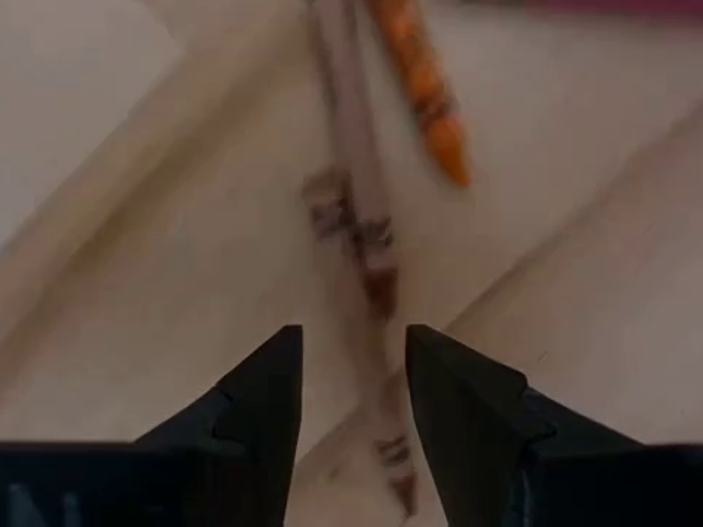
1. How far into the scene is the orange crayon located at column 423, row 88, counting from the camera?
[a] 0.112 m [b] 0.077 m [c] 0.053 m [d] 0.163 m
[a] 0.112 m
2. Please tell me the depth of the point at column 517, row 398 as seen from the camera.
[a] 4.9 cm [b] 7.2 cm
[b] 7.2 cm
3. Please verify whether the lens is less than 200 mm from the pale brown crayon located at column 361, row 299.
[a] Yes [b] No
[a] Yes
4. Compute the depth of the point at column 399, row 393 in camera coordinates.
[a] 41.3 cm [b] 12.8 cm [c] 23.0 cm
[b] 12.8 cm
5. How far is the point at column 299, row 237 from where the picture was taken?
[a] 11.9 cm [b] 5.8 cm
[a] 11.9 cm
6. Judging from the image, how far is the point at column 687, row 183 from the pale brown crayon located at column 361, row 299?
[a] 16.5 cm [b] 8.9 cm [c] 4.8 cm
[b] 8.9 cm
